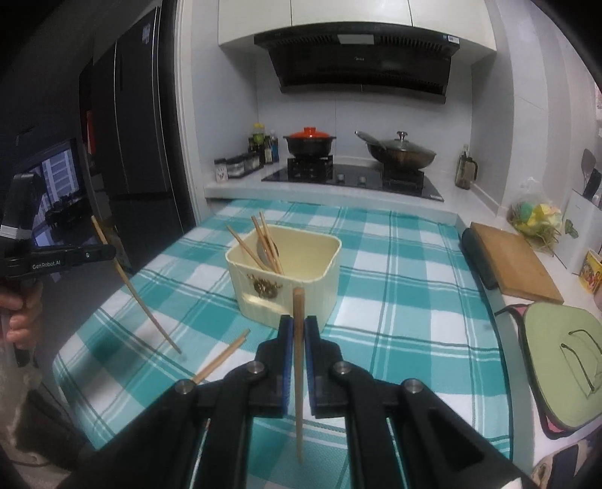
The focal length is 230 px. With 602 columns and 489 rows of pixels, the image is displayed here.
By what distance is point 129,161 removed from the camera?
0.953 m

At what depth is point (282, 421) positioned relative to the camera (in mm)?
245

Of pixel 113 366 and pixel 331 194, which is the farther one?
pixel 331 194

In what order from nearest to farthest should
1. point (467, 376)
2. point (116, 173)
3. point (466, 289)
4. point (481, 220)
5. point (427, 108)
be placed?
1. point (467, 376)
2. point (466, 289)
3. point (481, 220)
4. point (427, 108)
5. point (116, 173)

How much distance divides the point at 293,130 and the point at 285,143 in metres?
0.100

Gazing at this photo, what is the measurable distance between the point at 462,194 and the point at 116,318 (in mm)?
1317

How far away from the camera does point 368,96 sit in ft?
3.164

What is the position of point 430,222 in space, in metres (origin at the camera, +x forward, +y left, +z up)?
(0.686, -0.453, 0.128)

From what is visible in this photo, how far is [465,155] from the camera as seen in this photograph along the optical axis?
33.49 inches

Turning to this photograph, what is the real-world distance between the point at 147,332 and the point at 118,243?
1.750m

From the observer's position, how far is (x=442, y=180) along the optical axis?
3.303 feet

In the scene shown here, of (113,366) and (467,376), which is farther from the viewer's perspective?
(113,366)

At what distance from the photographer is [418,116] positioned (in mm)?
926

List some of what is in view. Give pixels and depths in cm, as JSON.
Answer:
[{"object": "holder", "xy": [286, 278], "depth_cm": 29.9}]

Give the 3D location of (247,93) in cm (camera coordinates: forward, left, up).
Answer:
(104.4, 28.2, 94.8)

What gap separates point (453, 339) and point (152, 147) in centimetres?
128.8

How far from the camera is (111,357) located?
302 mm

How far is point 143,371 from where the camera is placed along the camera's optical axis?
0.291m
